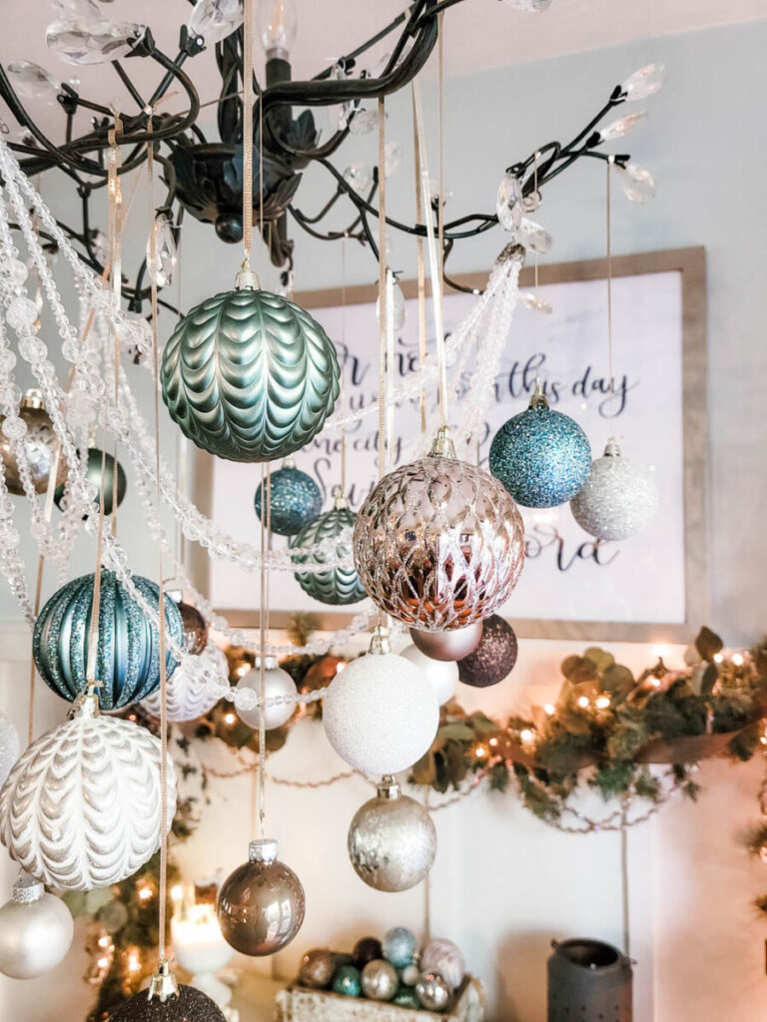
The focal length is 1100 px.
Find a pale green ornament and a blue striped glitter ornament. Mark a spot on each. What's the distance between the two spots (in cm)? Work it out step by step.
Pale green ornament: at (249, 375), depth ~ 56.0 cm
Blue striped glitter ornament: at (114, 640), depth ~ 66.9 cm
Gap in the image plane ~ 17.6 cm
Depth gap = 66.9 - 56.0 = 10.9 cm
Distance = sqrt(gap in the image plane**2 + depth gap**2) = sqrt(17.6**2 + 10.9**2) = 20.7 cm
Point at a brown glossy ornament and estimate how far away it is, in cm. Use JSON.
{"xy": [261, 902], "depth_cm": 64.5}
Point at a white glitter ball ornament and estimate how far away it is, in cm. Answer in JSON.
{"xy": [381, 712], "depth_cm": 64.7}
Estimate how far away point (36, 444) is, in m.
0.878
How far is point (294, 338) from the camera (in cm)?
56.9
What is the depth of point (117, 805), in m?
0.583
